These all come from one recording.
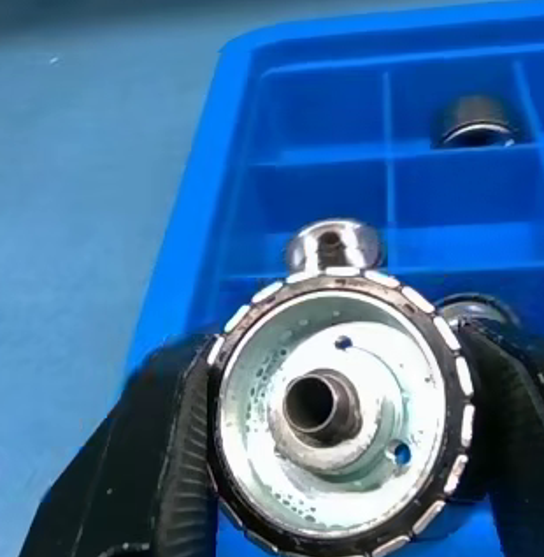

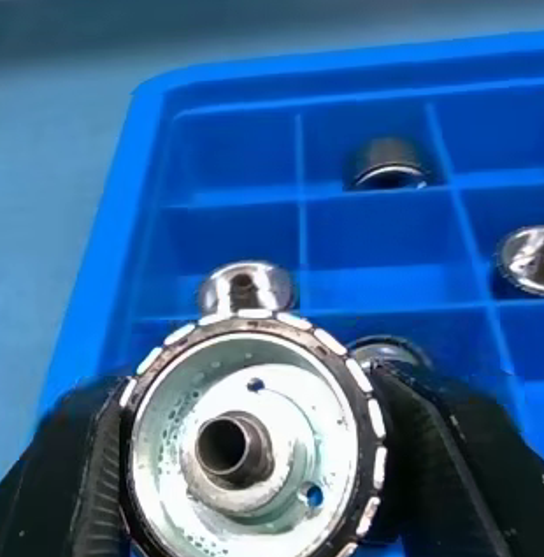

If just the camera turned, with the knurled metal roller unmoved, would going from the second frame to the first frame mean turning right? no
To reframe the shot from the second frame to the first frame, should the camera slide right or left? left
